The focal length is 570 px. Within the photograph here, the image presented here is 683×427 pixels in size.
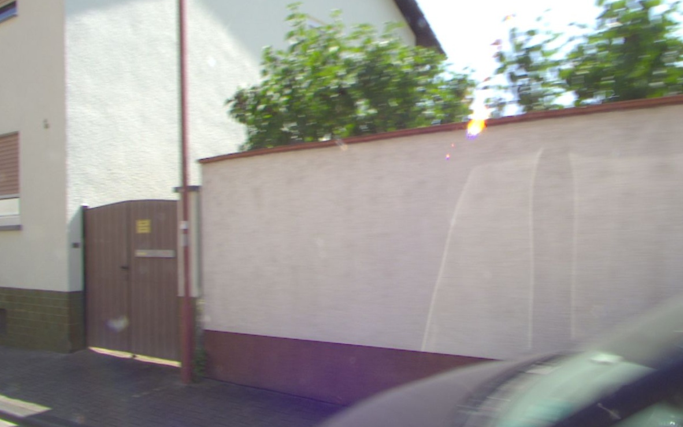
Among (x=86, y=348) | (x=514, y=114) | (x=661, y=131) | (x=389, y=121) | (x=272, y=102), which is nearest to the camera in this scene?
(x=661, y=131)

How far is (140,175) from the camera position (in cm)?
840

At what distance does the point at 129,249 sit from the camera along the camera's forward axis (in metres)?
7.18

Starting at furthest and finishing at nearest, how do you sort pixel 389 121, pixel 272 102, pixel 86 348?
pixel 86 348
pixel 272 102
pixel 389 121

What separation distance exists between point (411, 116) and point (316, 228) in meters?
1.27

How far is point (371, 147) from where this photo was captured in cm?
485

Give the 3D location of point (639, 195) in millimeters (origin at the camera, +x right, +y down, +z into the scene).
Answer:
(1952, -116, 3535)

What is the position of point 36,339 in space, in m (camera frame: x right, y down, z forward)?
(-4.06, 1.64, 8.04)

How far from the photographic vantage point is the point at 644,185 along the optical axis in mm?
3528

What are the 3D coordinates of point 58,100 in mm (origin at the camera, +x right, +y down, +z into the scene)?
(-3603, -1380, 7826)

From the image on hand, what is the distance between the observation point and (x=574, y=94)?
13.0 ft

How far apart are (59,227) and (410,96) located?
17.0 feet

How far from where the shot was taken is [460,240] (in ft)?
14.1

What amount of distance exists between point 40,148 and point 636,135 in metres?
7.46

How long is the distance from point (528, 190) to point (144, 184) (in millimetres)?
6078

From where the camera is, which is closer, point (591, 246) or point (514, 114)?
point (591, 246)

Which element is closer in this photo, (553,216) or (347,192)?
(553,216)

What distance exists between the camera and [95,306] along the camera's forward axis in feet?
24.9

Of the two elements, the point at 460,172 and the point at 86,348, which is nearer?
the point at 460,172

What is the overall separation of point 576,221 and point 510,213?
48 centimetres

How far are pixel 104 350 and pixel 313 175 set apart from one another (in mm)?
4100

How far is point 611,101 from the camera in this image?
4.29 meters

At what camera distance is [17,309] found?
27.4 ft
